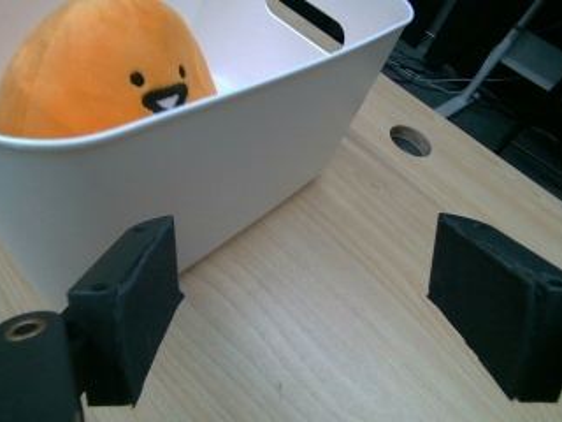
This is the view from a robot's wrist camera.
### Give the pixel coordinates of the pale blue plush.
Not in the image.

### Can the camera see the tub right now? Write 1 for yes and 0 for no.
1

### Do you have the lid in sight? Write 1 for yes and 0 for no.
0

